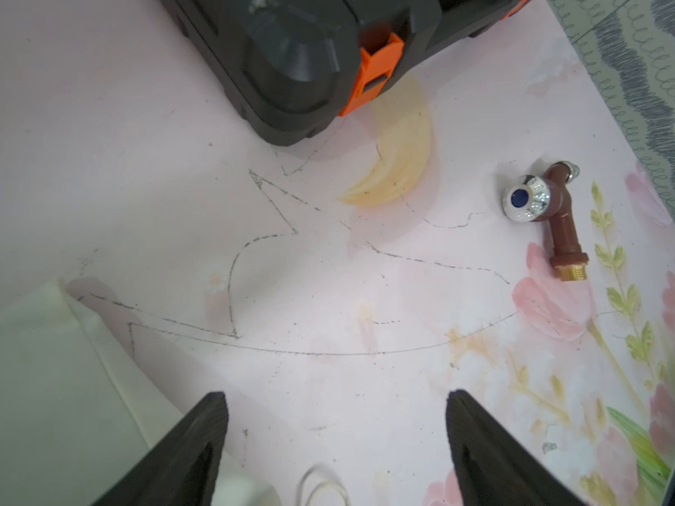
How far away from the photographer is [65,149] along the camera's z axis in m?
0.157

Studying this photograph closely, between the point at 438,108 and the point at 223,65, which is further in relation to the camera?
the point at 438,108

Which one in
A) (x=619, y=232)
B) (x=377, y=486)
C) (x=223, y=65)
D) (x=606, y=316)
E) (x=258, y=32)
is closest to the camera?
(x=258, y=32)

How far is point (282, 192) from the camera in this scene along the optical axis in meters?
0.197

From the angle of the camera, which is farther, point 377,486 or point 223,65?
point 377,486

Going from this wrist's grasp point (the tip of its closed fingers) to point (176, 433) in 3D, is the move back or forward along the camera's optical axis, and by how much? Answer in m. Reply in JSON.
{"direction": "back", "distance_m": 0.021}

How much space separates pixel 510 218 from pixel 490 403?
0.510 feet

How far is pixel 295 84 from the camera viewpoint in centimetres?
13.8

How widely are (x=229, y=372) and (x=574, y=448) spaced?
0.980 ft

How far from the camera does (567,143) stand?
32.4 cm

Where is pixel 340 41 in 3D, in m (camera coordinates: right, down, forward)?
(0.001, -0.098, 0.139)

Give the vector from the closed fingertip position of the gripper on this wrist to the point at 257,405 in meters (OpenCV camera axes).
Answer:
(-0.048, 0.037, 0.075)

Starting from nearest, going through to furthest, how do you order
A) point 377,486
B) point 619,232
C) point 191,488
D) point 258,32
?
point 191,488
point 258,32
point 377,486
point 619,232

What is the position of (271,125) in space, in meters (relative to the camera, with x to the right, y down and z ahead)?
(-0.037, -0.068, 0.159)

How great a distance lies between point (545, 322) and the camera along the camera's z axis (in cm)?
26.5

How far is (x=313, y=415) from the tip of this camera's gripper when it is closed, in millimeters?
99

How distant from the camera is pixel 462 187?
0.256m

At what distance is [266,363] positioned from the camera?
17.7 centimetres

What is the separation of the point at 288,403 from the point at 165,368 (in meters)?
0.073

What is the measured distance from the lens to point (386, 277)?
21.5 cm

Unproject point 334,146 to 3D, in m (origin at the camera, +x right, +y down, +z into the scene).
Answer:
(-0.002, -0.077, 0.217)

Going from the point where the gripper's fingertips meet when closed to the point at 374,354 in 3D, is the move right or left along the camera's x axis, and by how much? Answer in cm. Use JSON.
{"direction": "right", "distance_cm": 2.6}

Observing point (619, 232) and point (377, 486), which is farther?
point (619, 232)

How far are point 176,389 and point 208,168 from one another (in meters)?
0.125

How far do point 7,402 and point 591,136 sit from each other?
54.6cm

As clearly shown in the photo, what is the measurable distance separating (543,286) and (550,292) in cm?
1.0

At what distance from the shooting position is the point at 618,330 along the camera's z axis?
30.0 centimetres
